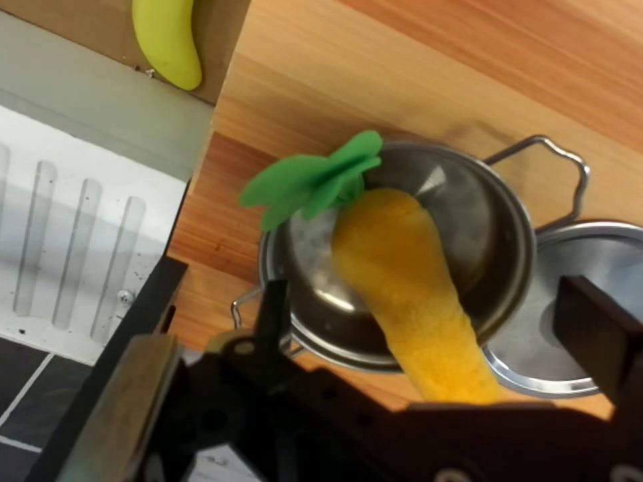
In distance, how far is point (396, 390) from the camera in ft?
0.851

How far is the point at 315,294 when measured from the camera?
22.2 cm

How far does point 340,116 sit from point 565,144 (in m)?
0.092

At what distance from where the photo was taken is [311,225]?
0.680 ft

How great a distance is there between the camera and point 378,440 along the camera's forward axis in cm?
7.6

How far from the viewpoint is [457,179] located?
7.61 inches

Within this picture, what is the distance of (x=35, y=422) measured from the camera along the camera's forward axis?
223mm

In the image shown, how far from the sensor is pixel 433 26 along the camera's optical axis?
0.581ft

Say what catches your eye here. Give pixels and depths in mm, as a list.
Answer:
- pot [510,252]: 195 mm
- carrot [396,267]: 187 mm

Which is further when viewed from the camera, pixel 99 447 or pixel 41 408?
pixel 41 408

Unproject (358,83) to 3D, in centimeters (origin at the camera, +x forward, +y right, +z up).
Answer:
(18.7, 1.4, 6.0)

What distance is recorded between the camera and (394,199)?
190mm

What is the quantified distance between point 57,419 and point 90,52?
20.1 cm

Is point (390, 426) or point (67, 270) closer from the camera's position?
point (390, 426)

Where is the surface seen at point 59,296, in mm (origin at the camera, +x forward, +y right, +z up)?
(240, -124, -27)

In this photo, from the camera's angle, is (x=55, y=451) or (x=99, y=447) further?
(x=55, y=451)

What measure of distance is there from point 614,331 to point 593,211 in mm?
102
